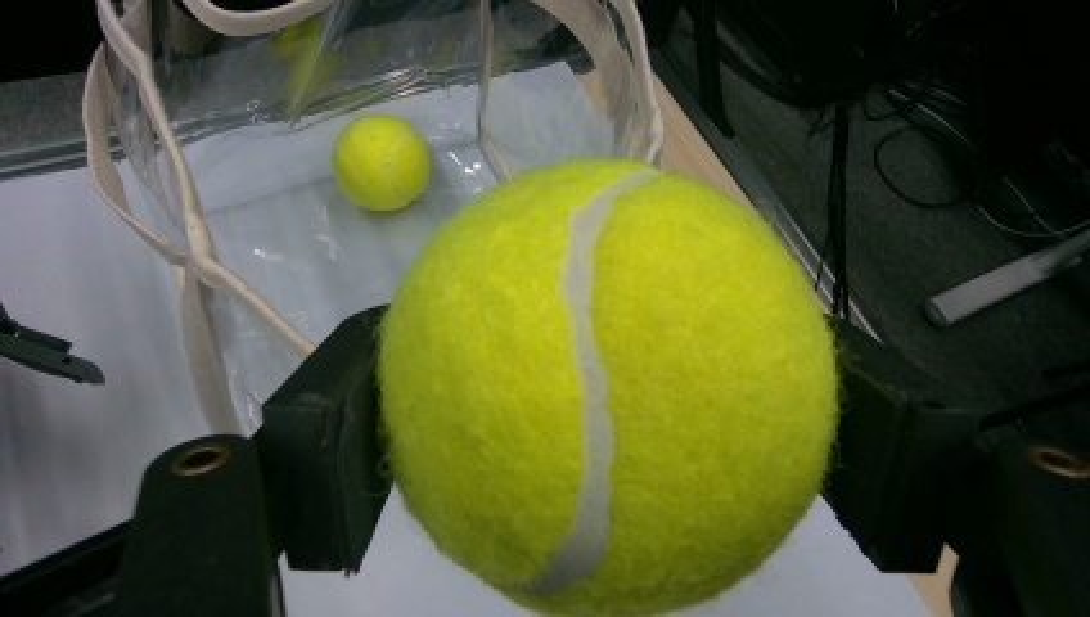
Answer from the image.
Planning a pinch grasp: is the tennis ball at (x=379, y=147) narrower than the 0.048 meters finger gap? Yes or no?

no

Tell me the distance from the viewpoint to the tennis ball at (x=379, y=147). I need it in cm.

36.9

